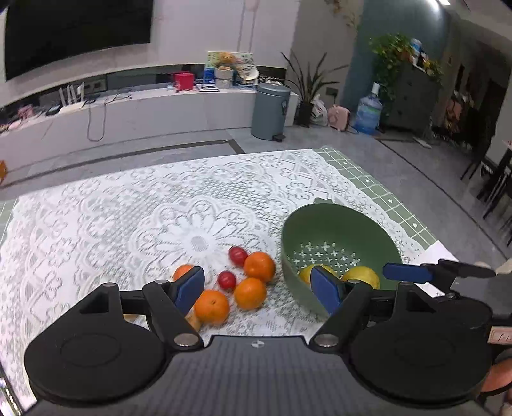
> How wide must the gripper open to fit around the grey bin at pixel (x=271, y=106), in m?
Approx. 0.243 meters
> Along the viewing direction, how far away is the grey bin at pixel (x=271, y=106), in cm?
Approx. 158.6 centimeters
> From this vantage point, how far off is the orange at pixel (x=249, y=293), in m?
Approx. 0.303 meters
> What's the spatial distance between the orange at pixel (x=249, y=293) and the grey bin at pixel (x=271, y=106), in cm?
Approx. 155.6 centimeters
